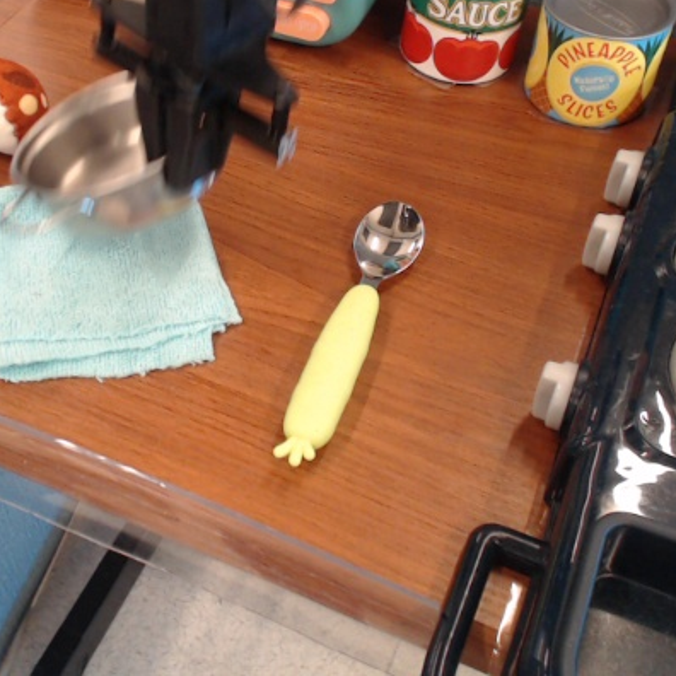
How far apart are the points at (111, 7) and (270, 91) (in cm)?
8.1
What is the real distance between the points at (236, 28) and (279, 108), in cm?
3.7
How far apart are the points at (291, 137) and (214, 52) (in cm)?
4.2
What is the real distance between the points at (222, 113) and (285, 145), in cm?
2.9
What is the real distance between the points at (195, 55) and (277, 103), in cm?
3.6
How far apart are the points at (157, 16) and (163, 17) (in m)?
0.003
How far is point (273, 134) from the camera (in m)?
0.386
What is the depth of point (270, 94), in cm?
37.3
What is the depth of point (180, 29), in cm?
37.8
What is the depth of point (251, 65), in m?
0.386
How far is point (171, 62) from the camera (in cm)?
38.7
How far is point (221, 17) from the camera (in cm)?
37.7
